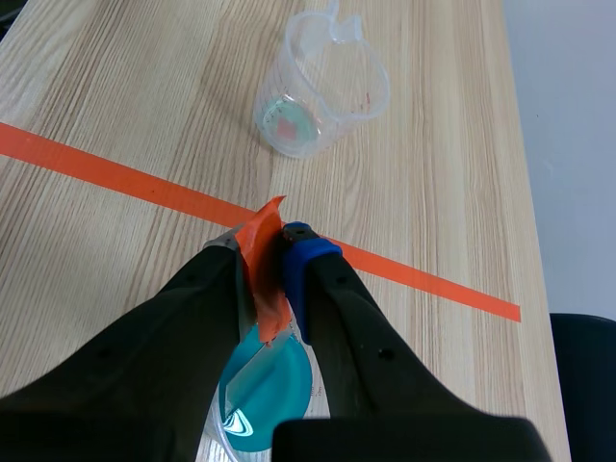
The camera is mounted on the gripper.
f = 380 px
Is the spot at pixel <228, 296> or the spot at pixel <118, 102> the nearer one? spot at pixel <228, 296>
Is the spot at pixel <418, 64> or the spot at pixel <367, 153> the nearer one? spot at pixel <367, 153>
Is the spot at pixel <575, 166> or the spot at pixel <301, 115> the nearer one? spot at pixel <301, 115>
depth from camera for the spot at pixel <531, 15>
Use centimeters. 72.1
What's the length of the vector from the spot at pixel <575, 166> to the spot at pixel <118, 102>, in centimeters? 90.6
